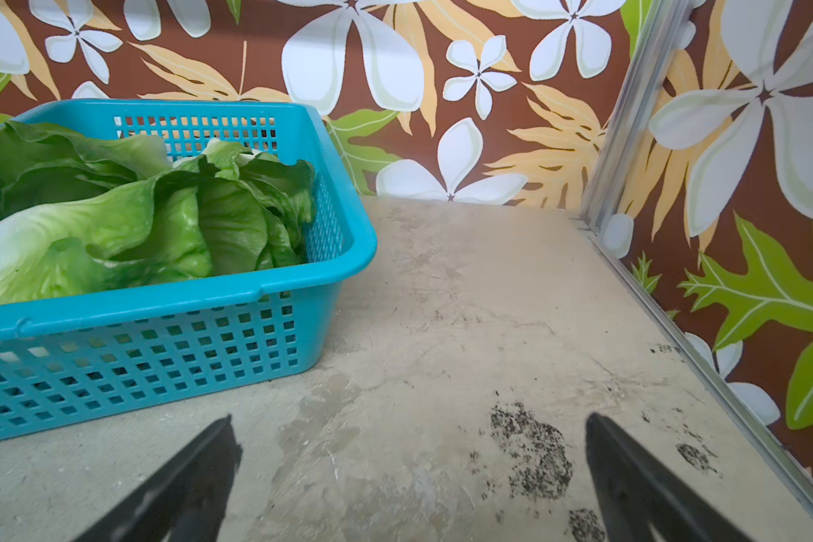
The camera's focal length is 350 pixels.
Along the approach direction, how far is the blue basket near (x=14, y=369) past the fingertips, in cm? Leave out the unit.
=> 5.4
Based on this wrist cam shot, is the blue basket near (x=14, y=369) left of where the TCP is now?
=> Yes
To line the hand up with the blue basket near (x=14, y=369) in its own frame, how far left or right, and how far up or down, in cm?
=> left: 18.1, then down: 3.5
